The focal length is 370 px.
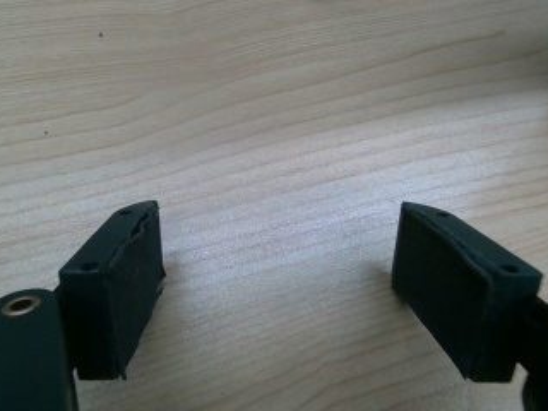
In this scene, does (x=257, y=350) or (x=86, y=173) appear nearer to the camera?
(x=257, y=350)

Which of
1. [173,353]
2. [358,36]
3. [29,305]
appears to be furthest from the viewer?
[358,36]

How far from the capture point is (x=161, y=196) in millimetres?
117

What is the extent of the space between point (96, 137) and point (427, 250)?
11.1cm

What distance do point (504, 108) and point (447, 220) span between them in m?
0.09

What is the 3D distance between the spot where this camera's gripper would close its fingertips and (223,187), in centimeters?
2.2

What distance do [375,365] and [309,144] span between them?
0.07 m

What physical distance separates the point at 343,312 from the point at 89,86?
12.3 cm

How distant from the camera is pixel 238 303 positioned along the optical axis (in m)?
0.10

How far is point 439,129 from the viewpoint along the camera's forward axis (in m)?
0.14

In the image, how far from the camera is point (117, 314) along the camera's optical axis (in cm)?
6.4

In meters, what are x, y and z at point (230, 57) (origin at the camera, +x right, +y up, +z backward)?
(-0.018, 0.061, -0.152)

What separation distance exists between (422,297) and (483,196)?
60 millimetres

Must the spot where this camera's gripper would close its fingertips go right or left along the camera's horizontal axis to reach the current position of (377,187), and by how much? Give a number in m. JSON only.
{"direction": "right", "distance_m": 0.034}

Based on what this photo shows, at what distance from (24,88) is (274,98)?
0.10 m

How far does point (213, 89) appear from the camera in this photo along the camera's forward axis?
14.2cm

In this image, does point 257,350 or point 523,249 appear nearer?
point 257,350

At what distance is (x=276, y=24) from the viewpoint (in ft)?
0.54

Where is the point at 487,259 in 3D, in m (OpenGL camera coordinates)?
(0.037, -0.010, -0.069)

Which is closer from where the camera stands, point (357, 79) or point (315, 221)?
point (315, 221)

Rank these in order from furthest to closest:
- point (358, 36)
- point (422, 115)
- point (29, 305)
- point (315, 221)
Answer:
point (358, 36) → point (422, 115) → point (315, 221) → point (29, 305)

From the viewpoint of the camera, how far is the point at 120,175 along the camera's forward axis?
0.393 ft

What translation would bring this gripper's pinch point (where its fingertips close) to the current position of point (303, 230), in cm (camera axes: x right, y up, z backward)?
(0.9, 0.0, -0.1)

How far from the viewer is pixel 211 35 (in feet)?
0.52

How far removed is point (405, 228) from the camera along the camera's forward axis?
90 millimetres

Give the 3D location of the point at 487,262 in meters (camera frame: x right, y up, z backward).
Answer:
(0.037, -0.010, -0.068)

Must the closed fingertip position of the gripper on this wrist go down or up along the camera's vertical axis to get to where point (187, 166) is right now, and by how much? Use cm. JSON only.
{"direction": "up", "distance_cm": 2.1}
